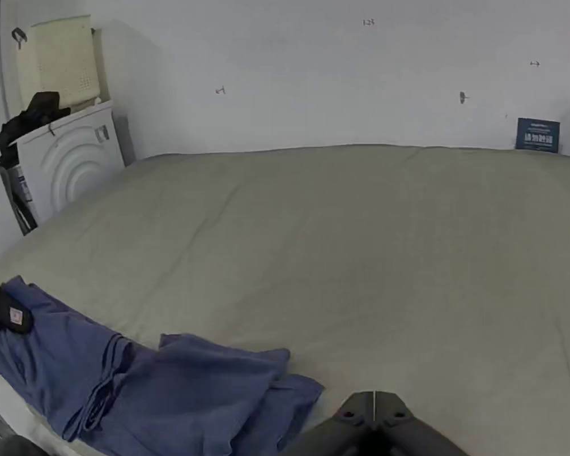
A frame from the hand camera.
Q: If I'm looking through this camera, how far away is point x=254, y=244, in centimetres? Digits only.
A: 58.3
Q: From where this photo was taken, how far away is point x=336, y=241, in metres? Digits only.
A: 0.547
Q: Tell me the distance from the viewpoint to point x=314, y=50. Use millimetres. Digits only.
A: 1106
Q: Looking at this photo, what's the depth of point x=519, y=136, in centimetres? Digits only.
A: 94.0
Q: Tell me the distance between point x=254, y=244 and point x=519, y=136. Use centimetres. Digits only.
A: 104.1
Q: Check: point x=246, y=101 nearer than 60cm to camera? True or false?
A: False.
